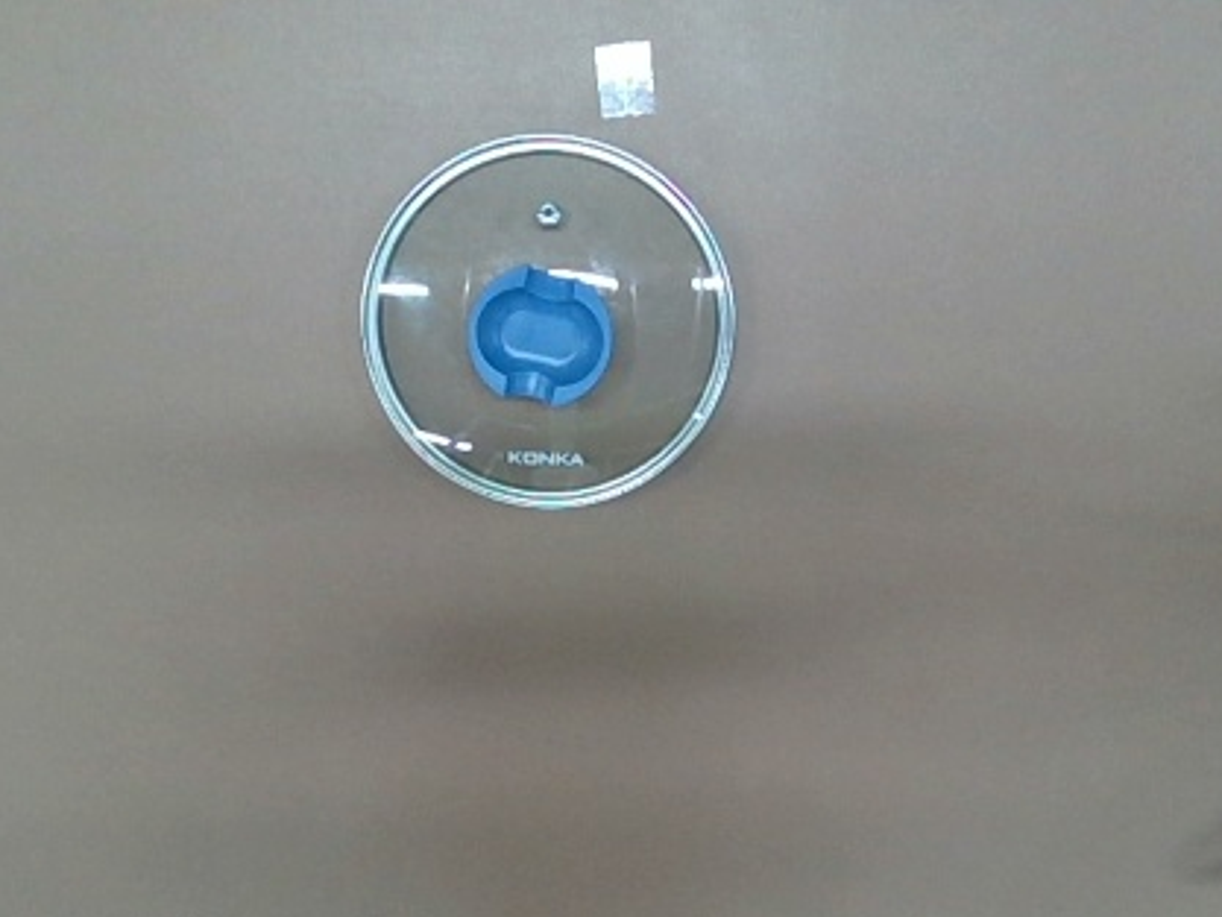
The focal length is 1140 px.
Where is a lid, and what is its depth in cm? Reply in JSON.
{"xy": [552, 320], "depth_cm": 48.3}
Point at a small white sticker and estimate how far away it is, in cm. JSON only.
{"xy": [625, 80], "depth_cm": 49.9}
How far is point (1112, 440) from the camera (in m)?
0.544
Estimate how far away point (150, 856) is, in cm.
60.5
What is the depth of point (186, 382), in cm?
53.6
